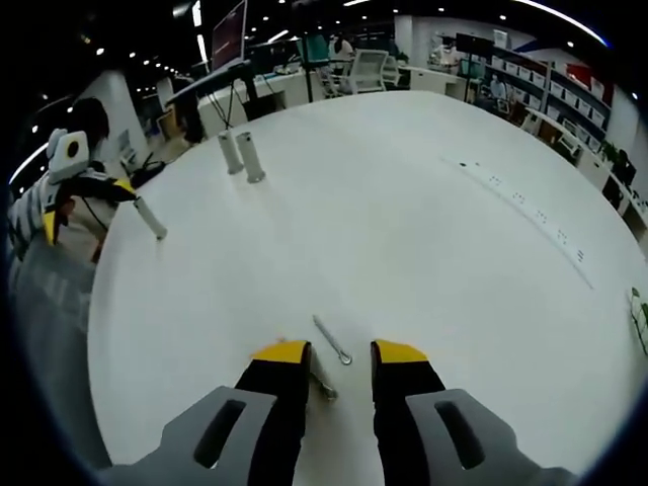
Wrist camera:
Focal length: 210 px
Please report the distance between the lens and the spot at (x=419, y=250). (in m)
Its depth is about 0.169 m.

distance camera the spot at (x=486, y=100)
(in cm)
Looks like 230.3 cm.

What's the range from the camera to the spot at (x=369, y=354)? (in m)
Depth: 0.122 m.

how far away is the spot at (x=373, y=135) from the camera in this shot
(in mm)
Looks like 326 mm.

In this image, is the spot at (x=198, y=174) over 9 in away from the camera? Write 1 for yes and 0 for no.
1

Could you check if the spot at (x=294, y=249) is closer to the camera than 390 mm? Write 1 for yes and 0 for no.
1

